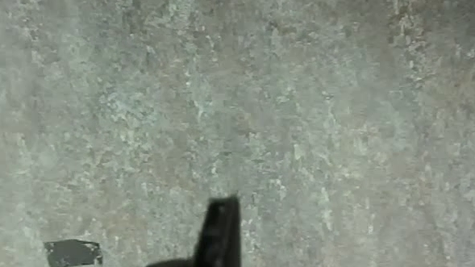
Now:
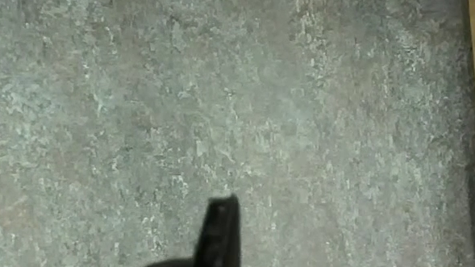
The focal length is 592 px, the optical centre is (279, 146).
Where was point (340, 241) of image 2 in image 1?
[439, 244]
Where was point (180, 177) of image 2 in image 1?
[278, 181]
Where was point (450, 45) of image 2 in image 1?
out of view
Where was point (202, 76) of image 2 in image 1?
[301, 80]
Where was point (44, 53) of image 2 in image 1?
[148, 62]
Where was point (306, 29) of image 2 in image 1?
[404, 31]
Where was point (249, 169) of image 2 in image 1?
[346, 172]
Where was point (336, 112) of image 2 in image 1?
[435, 114]
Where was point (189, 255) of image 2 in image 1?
[287, 257]
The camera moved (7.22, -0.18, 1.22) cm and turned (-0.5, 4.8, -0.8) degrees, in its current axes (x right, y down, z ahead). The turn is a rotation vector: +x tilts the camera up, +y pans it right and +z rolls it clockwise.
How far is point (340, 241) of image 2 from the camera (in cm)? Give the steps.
Match in image 1: (439, 244)
Lens distortion: small
Without the rotation = (439, 244) rotated by (0.5, -4.8, 0.8) degrees = (385, 239)
Shift in x = 385 - 340 = 45 px
Pixels from centre = 385 - 279 = 106 px
Depth = (focal length * move right - pixels from centre * move ahead) / shift = (592 * 7.22 - 106 * 1.22) / 45 = (4274.24 - 129.32) / 45 = 4144.92 / 45 = 92.1 cm
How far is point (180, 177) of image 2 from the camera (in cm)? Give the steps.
Match in image 1: (278, 181)
Lens distortion: small
Without the rotation = (278, 181) rotated by (0.5, -4.8, 0.8) degrees = (228, 176)
Shift in x = 228 - 180 = 48 px
Pixels from centre = 228 - 279 = -51 px
Depth = (focal length * move right - pixels from centre * move ahead) / shift = (592 * 7.22 - (-51) * 1.22) / 48 = (4274.24 - (-62.22)) / 48 = 4336.46 / 48 = 90.3 cm
